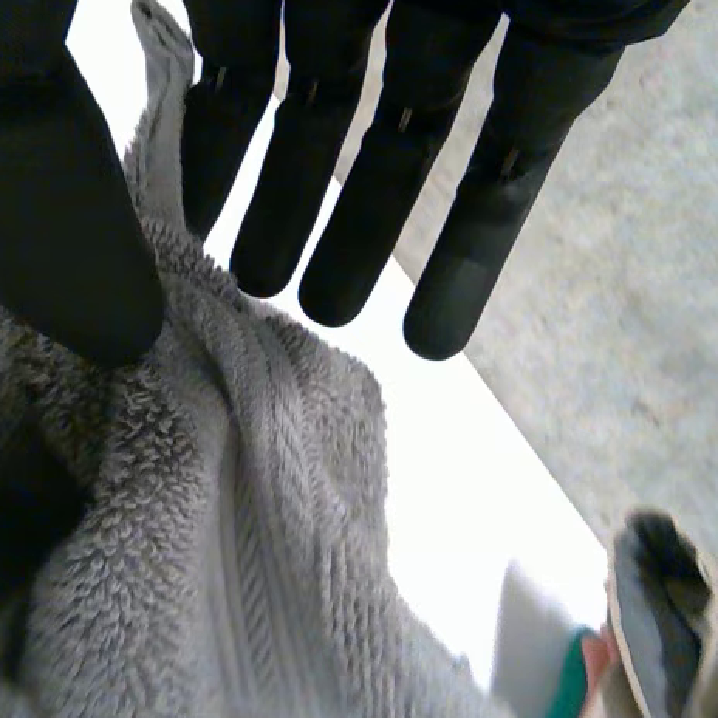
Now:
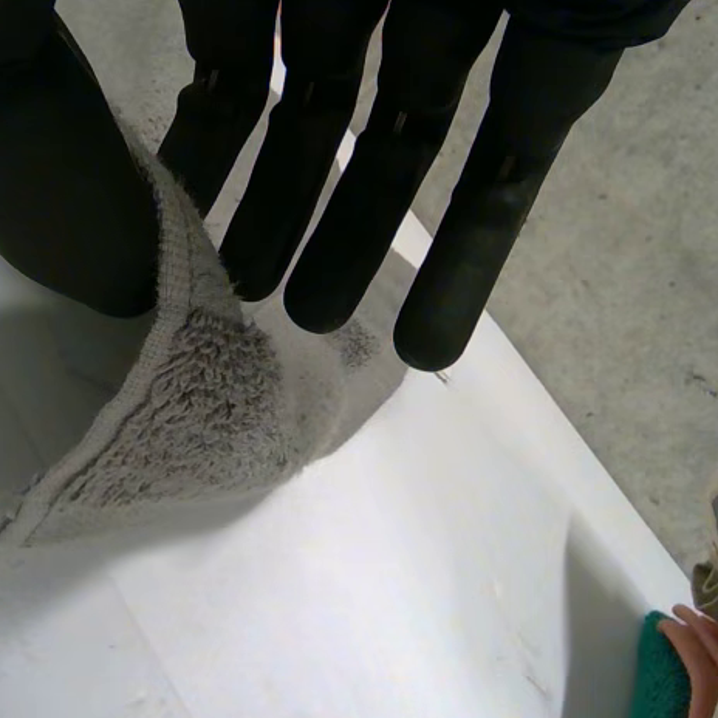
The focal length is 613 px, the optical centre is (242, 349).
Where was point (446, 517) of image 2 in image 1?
[389, 554]
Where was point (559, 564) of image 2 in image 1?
[496, 587]
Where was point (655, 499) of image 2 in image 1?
[605, 517]
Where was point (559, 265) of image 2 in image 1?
[519, 301]
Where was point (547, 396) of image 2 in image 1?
[507, 422]
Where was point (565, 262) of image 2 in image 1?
[525, 298]
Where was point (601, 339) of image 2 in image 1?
[557, 370]
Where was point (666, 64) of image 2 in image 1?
[613, 122]
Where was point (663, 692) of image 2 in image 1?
[571, 702]
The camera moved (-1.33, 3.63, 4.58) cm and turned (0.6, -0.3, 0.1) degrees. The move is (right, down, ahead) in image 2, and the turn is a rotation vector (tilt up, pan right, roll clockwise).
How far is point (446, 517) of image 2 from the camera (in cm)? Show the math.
Same point in image 1: (389, 554)
Lens distortion: small
Without the rotation = (389, 554) rotated by (-0.6, 0.3, -0.1) degrees = (393, 561)
Parallax in x = 393 - 446 = -53 px
Pixels from centre = 393 - 242 = 151 px
Depth = (focal length · move right - pixels from centre · move ahead) / parallax = (613 · (-1.33) - 151 · 4.58) / (-53) = (-815.29 - 691.58) / (-53) = -1506.87 / (-53) = 28.4 cm
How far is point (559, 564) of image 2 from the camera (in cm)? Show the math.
Same point in image 1: (496, 587)
Lens distortion: small
Without the rotation = (496, 587) rotated by (-0.6, 0.3, -0.1) degrees = (501, 594)
Parallax in x = 501 - 559 = -58 px
Pixels from centre = 501 - 242 = 259 px
Depth = (focal length · move right - pixels from centre · move ahead) / parallax = (613 · (-1.33) - 259 · 4.58) / (-58) = (-815.29 - 1186.22) / (-58) = -2001.51 / (-58) = 34.5 cm
